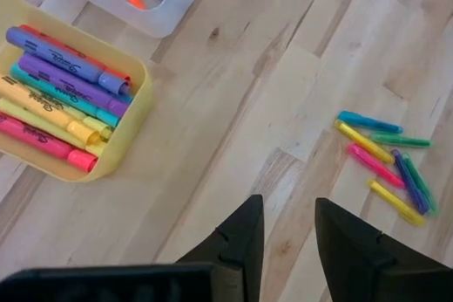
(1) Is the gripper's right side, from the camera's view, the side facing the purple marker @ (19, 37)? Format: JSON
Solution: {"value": "no"}
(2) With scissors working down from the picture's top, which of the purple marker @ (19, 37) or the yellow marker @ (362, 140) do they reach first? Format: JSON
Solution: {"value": "the purple marker"}
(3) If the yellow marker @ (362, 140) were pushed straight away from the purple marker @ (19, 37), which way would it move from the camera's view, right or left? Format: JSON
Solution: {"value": "right"}
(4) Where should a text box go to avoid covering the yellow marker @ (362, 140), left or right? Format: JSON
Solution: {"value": "left"}
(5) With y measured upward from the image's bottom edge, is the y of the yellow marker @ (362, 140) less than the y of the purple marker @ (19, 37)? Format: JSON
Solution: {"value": "yes"}
